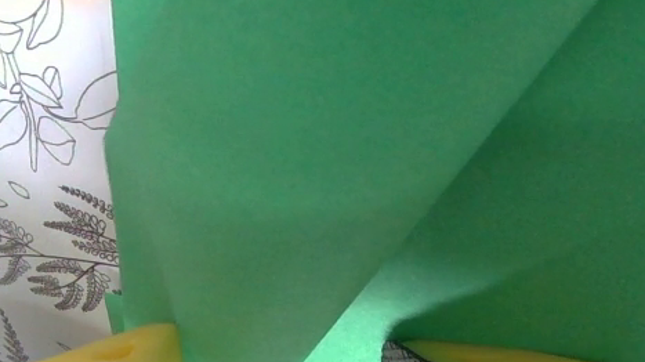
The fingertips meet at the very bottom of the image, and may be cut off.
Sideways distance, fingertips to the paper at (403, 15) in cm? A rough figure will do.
right by 1 centimetre
